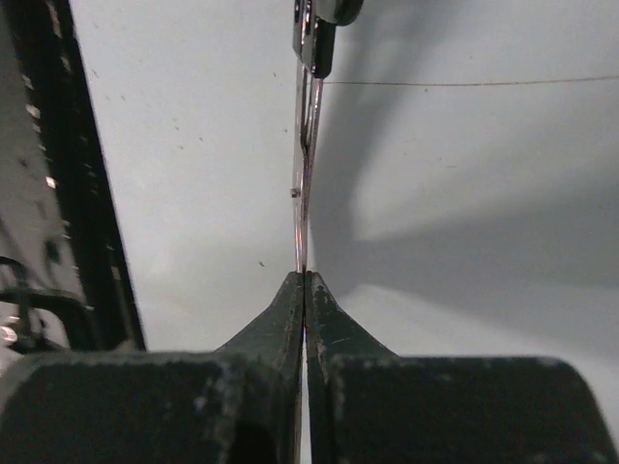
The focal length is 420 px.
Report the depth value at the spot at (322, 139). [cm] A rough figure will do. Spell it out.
fourteen centimetres
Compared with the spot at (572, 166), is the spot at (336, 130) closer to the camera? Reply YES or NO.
NO
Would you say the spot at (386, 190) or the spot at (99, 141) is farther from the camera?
the spot at (99, 141)
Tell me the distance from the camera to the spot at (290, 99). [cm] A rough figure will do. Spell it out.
fourteen centimetres
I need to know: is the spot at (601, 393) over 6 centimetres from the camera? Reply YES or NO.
YES
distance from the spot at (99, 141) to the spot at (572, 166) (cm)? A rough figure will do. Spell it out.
eighteen centimetres
